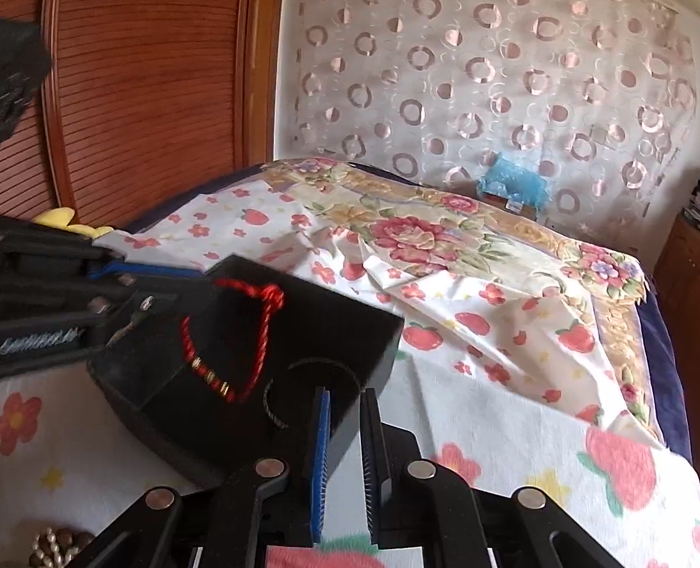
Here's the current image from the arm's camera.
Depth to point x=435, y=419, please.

Somewhere near 20.5 centimeters.

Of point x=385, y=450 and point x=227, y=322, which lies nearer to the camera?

Closer: point x=385, y=450

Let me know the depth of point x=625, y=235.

Roughly 149.5 centimeters.

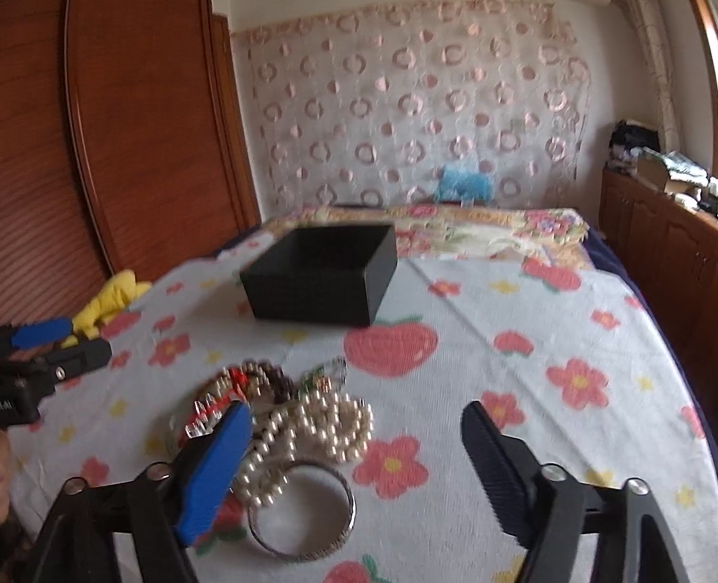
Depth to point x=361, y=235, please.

Somewhere near 37.5 centimeters.

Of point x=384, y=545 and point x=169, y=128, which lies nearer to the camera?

Closer: point x=384, y=545

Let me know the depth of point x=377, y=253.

Roughly 29.3 centimeters.

